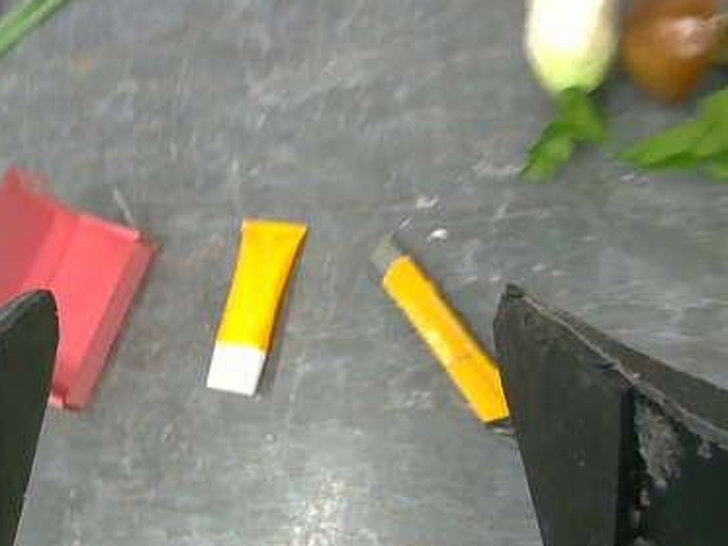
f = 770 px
<question>Has the spot at (81, 427) got more than 9 inches of space between it and the camera?</question>
<answer>yes</answer>
<question>Has the spot at (472, 525) got more than 30 inches of space between it and the camera?</question>
<answer>no</answer>
<question>Has the spot at (55, 65) got more than 10 inches of space between it and the camera?</question>
<answer>yes</answer>
<question>Has the spot at (408, 214) got more than 10 inches of space between it and the camera?</question>
<answer>yes</answer>
<question>Has the spot at (666, 523) got more than 2 inches of space between it and the camera?</question>
<answer>yes</answer>
<question>Has the spot at (578, 10) got more than 40 inches of space between it and the camera?</question>
<answer>no</answer>
<question>Tell me how far into the scene the spot at (707, 451) sits, measured from the camera.</question>
<answer>3.4 inches</answer>
